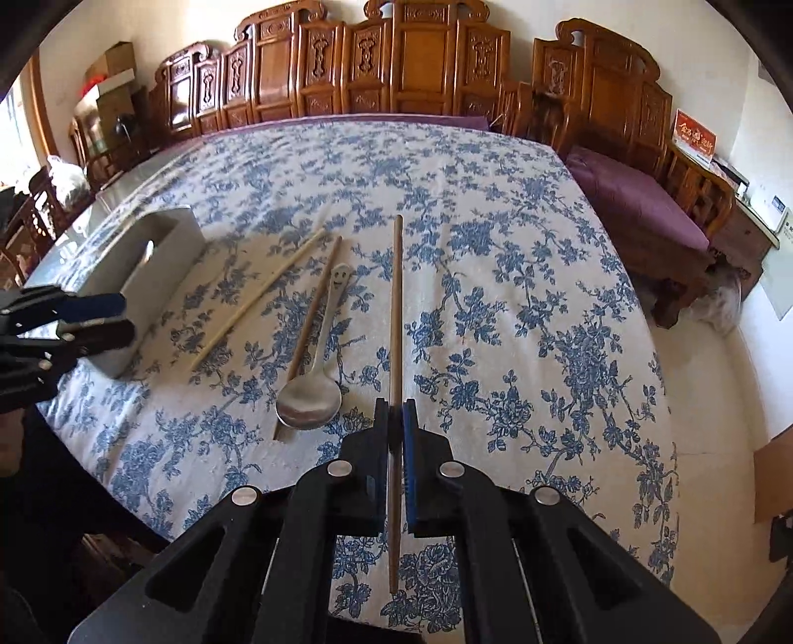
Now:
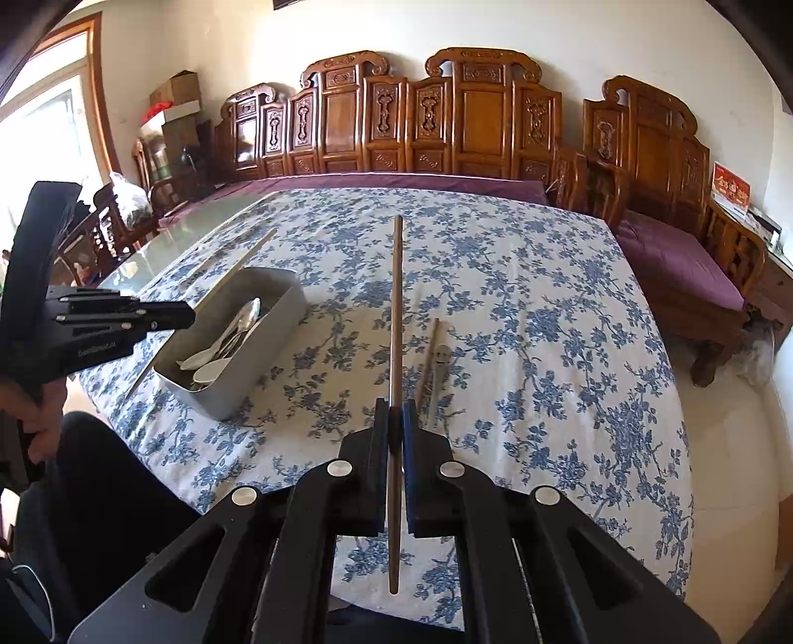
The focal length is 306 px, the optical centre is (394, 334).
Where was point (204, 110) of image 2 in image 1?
[139, 77]
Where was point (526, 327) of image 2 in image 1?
[449, 240]
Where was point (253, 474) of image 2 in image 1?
[139, 433]
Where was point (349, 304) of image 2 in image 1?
[247, 235]
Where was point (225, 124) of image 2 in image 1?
[159, 88]
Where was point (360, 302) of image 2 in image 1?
[258, 231]
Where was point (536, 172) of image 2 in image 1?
[480, 109]
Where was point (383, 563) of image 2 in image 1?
hidden
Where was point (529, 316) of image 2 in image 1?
[453, 229]
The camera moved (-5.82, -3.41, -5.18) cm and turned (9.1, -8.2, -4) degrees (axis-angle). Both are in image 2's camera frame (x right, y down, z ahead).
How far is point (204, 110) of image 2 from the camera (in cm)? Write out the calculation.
Same point in image 1: (139, 77)
Lens distortion: too large to triangulate
Depth ≈ 143.8 cm
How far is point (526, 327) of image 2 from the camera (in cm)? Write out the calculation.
Same point in image 1: (449, 240)
Lens distortion: too large to triangulate
Depth ≈ 35.2 cm
